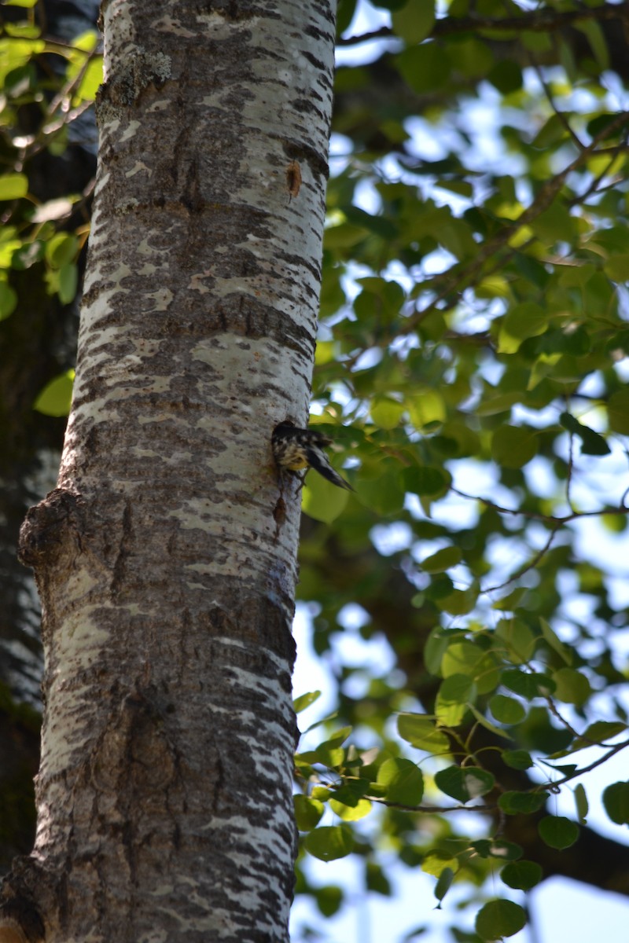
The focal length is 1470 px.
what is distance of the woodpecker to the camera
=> 1.28 metres.
